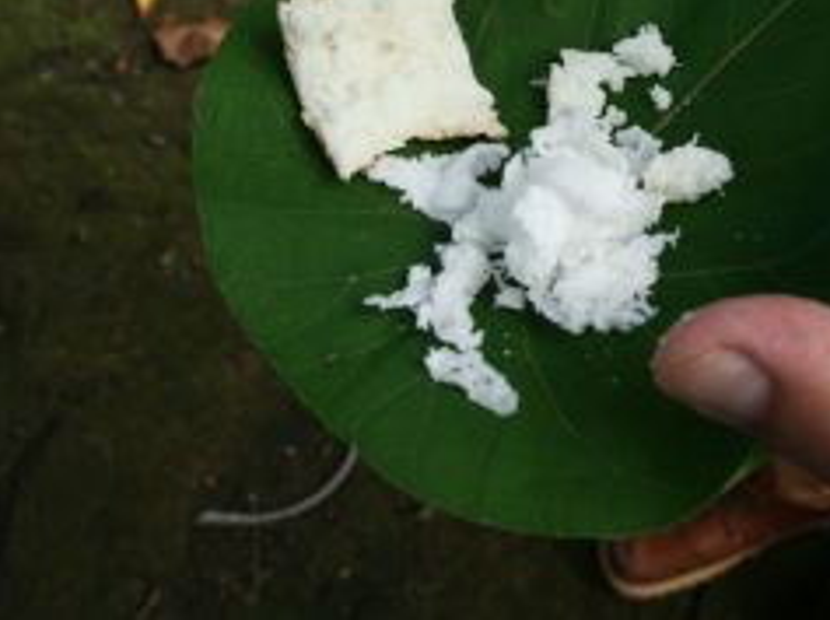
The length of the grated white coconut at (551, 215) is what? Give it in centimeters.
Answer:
7.5 cm
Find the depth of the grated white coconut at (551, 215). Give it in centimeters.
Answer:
48.0 cm
